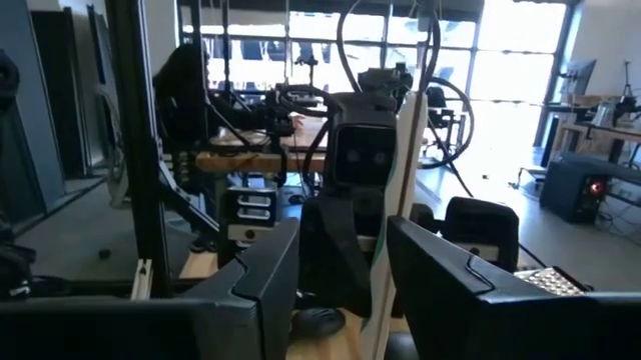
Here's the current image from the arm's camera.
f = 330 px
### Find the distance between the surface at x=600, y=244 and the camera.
~257.7 centimeters.

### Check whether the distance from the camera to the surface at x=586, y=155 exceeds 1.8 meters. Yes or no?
Yes.

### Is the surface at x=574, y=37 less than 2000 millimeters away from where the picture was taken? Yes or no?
No.

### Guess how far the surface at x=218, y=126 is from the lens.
~159.1 centimeters.

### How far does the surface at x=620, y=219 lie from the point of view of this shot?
~272.9 centimeters.

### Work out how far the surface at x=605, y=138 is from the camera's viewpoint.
~289.1 centimeters.

